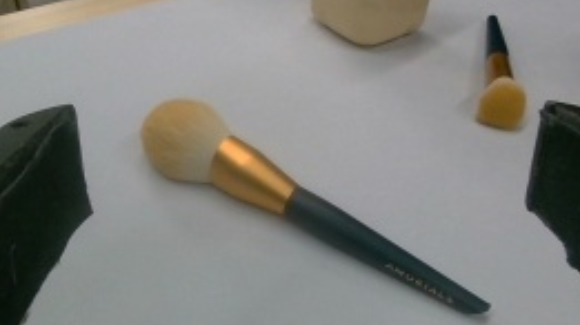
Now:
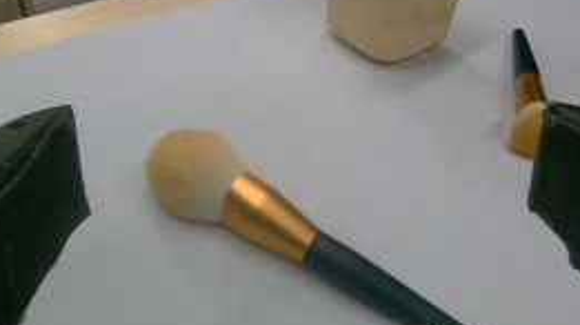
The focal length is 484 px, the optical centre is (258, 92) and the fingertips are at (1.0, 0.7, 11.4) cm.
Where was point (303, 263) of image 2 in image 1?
[283, 215]
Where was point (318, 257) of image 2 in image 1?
[297, 208]
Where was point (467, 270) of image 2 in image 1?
[434, 222]
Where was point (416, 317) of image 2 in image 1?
[383, 257]
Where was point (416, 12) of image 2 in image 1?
out of view
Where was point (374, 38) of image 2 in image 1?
[355, 23]
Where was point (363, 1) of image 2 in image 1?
out of view
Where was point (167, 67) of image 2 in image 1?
[160, 51]
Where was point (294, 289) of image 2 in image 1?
[277, 241]
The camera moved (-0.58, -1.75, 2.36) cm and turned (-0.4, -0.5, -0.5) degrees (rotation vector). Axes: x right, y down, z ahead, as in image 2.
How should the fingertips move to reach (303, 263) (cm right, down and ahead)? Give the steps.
Match in image 1: (283, 215)
Lens distortion: small
With the camera's turn undone = (283, 215) rotated by (0.4, 0.5, 0.5) degrees = (286, 212)
Shift in y = 212 - 263 = -51 px
Pixels from centre = 212 - 92 = 120 px
Depth = (focal length * move down - pixels from centre * move ahead) / shift = (484 * (-1.75) - 120 * 2.36) / (-51) = (-847 - 283.2) / (-51) = -1130.2 / (-51) = 22.2 cm
Right of the camera = (x - centre x) * depth / focal length = (303 - 258) * 22.2 / 484 = 2.1 cm
Down from the camera = (y - centre y) * depth / focal length = (263 - 92) * 22.2 / 484 = 7.8 cm
Offset = (right, down, depth) - fingertips = (2.1, 7.8, 22.2) - (1.0, 0.7, 11.4) = (1.1, 7.1, 10.8) cm
Is that point where the fingertips would close? no
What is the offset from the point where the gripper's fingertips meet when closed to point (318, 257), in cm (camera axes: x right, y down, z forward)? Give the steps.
Match in image 1: (297, 208)
Lens distortion: small
With the camera's turn undone = (297, 208) rotated by (0.4, 0.5, 0.5) degrees = (300, 205)
Shift in y = 205 - 257 = -52 px
Pixels from centre = 205 - 92 = 113 px
Depth = (focal length * move down - pixels from centre * move ahead) / shift = (484 * (-1.75) - 113 * 2.36) / (-52) = (-847 - 266.68) / (-52) = -1113.68 / (-52) = 21.4 cm
Right of the camera = (x - centre x) * depth / focal length = (318 - 258) * 21.4 / 484 = 2.7 cm
Down from the camera = (y - centre y) * depth / focal length = (257 - 92) * 21.4 / 484 = 7.3 cm
Offset = (right, down, depth) - fingertips = (2.7, 7.3, 21.4) - (1.0, 0.7, 11.4) = (1.7, 6.6, 10.0) cm
Is that point where the fingertips would close? no
